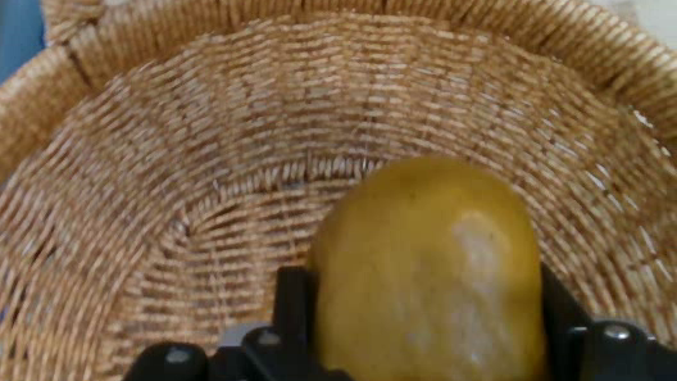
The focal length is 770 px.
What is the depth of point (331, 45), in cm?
25.6
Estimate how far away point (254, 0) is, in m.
0.238
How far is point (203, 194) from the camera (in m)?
0.281
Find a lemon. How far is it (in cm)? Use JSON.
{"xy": [427, 293], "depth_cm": 15.4}
